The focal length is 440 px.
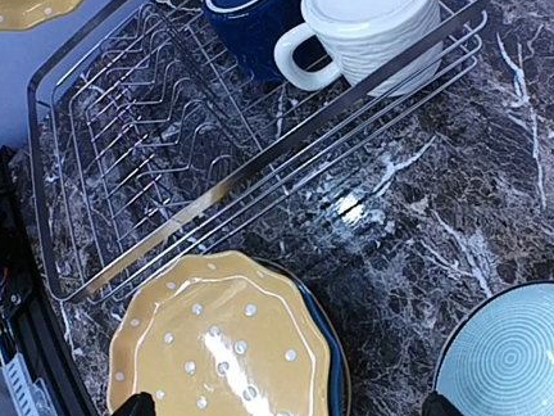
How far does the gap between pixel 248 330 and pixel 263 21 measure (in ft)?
0.78

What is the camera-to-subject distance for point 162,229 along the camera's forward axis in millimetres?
280

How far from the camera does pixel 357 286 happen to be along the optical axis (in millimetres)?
330

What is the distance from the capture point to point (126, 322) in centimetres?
33.8

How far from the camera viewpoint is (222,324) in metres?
0.31

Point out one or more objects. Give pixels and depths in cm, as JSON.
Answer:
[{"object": "cream ribbed mug", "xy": [369, 10], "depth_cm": 27.1}, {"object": "pale green bowl", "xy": [536, 369], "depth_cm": 22.7}]

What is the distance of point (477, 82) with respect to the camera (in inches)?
13.41

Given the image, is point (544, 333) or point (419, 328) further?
point (419, 328)

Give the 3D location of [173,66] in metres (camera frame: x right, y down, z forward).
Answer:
(-0.127, -0.173, 0.511)

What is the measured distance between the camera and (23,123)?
2.139 feet

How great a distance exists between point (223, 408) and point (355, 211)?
0.600 feet

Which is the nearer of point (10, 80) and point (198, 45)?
point (198, 45)

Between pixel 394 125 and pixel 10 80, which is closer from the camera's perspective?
pixel 394 125

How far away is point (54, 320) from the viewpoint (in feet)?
1.49

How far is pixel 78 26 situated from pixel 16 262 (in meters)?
0.37

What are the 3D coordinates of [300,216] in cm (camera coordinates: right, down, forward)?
(2.0, 0.7, 37.0)

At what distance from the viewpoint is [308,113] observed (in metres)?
0.40

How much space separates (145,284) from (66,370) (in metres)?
0.19
